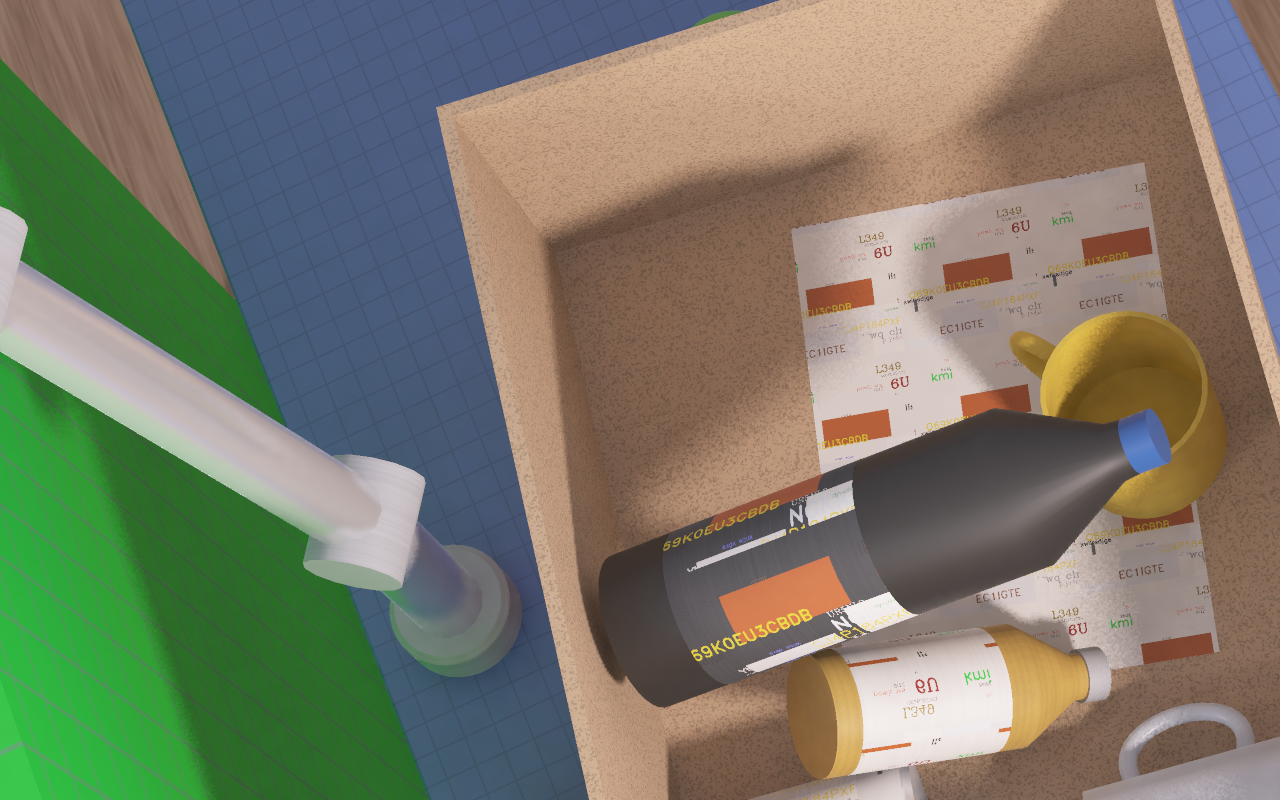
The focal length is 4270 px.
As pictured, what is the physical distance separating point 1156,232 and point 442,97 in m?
0.449

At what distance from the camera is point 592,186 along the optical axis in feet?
8.099

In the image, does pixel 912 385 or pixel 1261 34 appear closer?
pixel 912 385

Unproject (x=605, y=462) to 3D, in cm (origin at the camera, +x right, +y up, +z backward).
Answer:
(-2.0, -3.6, -249.4)

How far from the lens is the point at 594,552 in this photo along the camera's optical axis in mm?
2379

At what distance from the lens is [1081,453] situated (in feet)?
7.223

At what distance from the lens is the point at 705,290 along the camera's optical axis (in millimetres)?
2513

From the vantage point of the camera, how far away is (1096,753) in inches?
93.22

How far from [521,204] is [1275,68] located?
0.873 m

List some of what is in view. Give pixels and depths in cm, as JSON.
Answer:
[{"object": "mug", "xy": [1131, 381], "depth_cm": 242.7}]

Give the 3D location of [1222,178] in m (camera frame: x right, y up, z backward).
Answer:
(0.303, 0.115, -2.225)

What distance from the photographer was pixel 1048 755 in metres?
2.374

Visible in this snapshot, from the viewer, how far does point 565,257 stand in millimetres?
2542

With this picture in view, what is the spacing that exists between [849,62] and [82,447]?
0.528 metres

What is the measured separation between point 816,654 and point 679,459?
8.86 inches

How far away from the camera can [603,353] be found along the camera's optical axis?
251.6 centimetres

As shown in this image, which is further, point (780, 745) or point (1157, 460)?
point (780, 745)

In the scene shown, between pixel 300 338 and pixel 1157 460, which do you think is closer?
pixel 1157 460
